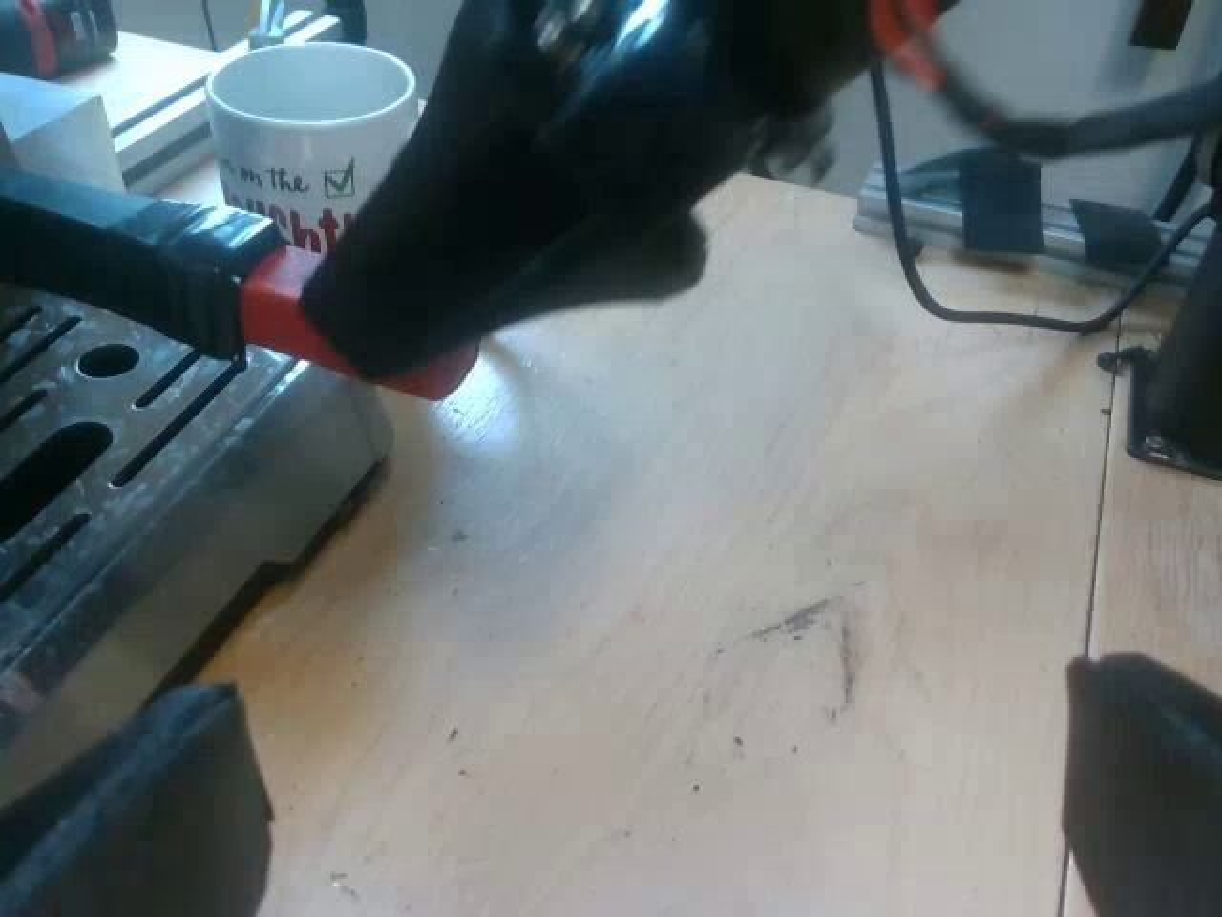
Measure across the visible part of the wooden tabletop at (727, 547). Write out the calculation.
True size ≈ 27.2 cm
Edges: (331, 547), (1091, 547)
Apparent size = 1091 − 331 = 760 px
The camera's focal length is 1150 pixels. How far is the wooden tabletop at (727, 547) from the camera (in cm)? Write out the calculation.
Depth = focal length × true size / apparent size = 1150 × 27.2 / 760 = 41.2 cm
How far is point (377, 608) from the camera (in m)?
0.382
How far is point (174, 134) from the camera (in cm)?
59.4
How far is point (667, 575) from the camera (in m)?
0.401
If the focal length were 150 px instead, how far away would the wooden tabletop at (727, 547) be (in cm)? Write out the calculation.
Depth = focal length × true size / apparent size = 150 × 27.2 / 760 = 5.4 cm
